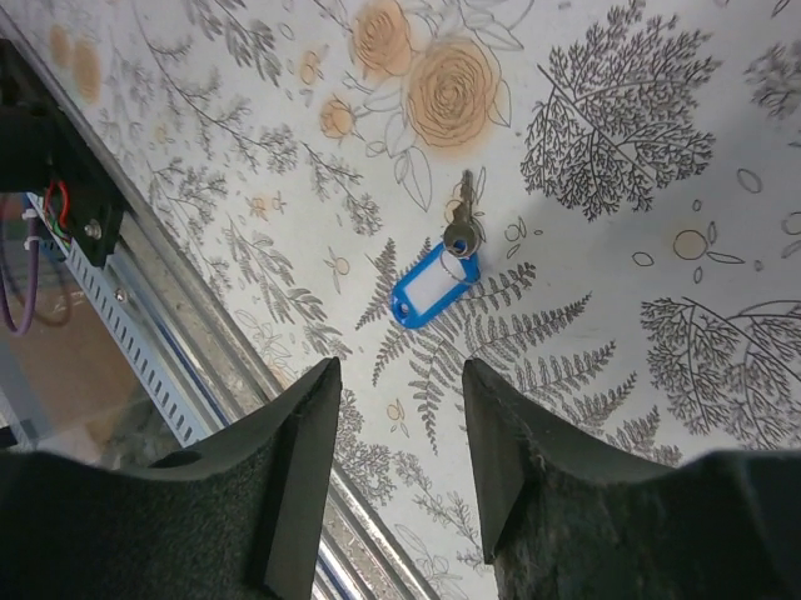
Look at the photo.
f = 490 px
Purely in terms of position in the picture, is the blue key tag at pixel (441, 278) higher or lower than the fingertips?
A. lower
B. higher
B.
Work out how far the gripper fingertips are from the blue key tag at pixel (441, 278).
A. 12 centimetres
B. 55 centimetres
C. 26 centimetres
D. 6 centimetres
D.
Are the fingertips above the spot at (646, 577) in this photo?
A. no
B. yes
B.
